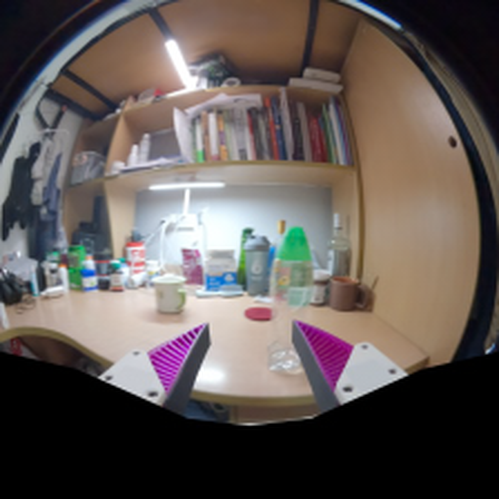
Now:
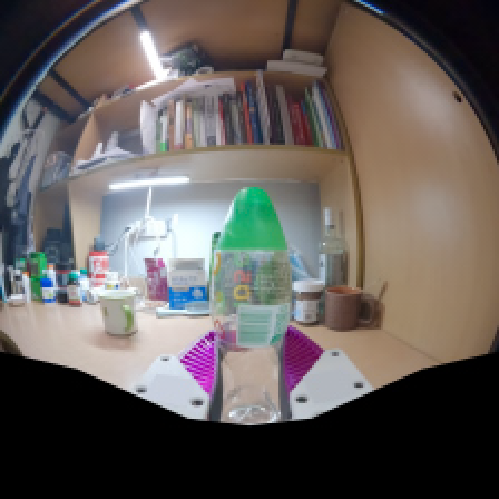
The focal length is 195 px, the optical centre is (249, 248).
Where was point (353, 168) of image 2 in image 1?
[359, 181]
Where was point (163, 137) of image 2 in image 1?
[199, 145]
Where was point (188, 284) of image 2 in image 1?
[221, 270]
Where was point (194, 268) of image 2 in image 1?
[226, 257]
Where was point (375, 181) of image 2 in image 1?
[375, 196]
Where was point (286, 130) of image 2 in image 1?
[305, 146]
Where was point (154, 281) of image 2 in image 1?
[190, 268]
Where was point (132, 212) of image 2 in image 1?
[166, 207]
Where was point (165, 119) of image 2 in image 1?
[199, 128]
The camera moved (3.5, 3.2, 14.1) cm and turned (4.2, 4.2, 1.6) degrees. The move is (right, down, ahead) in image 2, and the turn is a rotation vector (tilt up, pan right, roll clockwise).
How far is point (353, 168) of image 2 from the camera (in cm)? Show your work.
In image 1: (359, 181)
Lens distortion: too large to triangulate
Estimated depth ≈ 46.4 cm
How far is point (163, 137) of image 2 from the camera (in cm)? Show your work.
In image 1: (199, 145)
Lens distortion: too large to triangulate
Estimated depth ≈ 50.9 cm
